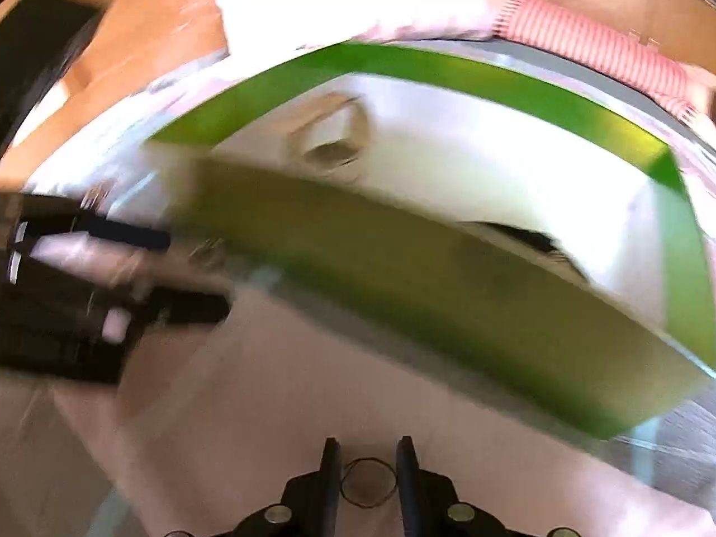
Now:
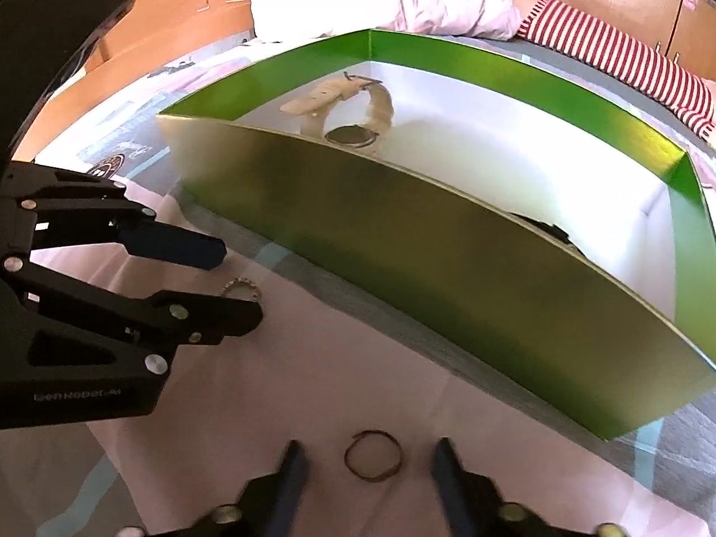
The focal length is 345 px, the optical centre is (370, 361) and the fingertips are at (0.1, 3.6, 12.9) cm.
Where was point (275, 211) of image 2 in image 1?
[263, 237]
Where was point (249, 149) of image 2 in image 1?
[234, 180]
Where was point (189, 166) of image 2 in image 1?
[176, 194]
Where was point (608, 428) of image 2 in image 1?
[604, 428]
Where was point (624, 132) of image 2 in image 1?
[605, 129]
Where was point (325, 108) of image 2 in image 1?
[305, 128]
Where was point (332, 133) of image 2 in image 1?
[314, 151]
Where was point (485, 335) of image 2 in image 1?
[475, 349]
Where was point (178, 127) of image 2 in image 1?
[164, 157]
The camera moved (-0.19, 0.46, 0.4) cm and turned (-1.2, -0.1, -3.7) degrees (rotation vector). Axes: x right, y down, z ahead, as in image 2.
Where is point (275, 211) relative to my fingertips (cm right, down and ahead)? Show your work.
In image 1: (263, 237)
Lens distortion: too large to triangulate
Depth by eye ≈ 14.2 cm
Right of the camera ≈ -4.3 cm
Down from the camera ≈ -6.8 cm
From the fingertips = (right, down, depth) - fingertips = (-4.3, -6.8, 14.2) - (0.1, 3.6, 12.9) = (-4.4, -10.4, 1.3) cm
Between the fingers? no
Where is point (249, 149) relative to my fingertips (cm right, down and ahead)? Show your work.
In image 1: (234, 180)
Lens distortion: too large to triangulate
Depth by eye ≈ 11.3 cm
Right of the camera ≈ -4.9 cm
Down from the camera ≈ -8.5 cm
From the fingertips = (right, down, depth) - fingertips = (-4.9, -8.5, 11.3) - (0.1, 3.6, 12.9) = (-5.0, -12.1, -1.6) cm
Between the fingers? no
